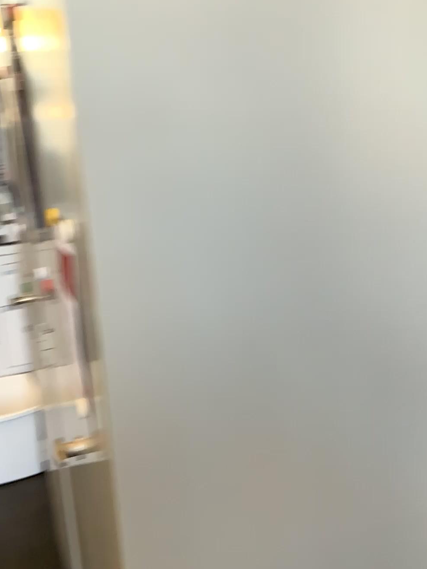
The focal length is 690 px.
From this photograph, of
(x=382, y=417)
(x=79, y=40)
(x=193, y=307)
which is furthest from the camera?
(x=382, y=417)

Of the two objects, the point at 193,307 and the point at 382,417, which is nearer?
the point at 193,307

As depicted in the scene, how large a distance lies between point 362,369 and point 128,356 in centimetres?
30

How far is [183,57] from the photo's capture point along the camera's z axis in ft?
2.31

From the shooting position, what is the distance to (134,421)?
0.80 metres

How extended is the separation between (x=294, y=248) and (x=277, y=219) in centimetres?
4

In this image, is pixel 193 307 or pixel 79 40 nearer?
pixel 79 40

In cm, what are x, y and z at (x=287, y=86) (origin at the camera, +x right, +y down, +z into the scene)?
(8, -21, 74)

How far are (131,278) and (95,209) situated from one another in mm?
86

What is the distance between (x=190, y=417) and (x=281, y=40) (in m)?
0.43

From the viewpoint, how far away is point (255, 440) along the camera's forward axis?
33.4 inches

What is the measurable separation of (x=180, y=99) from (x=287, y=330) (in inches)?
11.6

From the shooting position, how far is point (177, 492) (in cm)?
84

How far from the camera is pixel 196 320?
0.78m

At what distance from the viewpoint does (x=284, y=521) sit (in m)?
0.89

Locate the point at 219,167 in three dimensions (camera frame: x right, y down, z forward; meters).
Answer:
(0.01, -0.13, 0.75)

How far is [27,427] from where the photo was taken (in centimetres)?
295

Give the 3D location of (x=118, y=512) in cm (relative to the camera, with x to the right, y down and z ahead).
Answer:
(-11, 26, 82)

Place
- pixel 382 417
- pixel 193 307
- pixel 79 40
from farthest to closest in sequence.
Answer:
pixel 382 417
pixel 193 307
pixel 79 40

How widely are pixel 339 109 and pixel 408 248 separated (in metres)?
0.21

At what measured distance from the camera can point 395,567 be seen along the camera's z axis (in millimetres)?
981

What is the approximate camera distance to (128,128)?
2.32 ft
